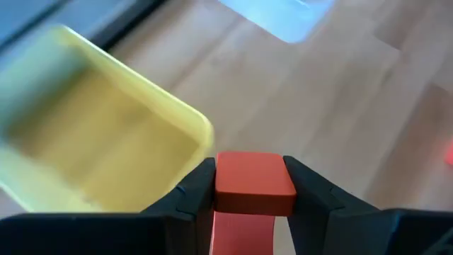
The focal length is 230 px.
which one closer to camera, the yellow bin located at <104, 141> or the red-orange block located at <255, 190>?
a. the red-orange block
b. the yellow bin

a.

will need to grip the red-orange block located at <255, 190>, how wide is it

2.9cm

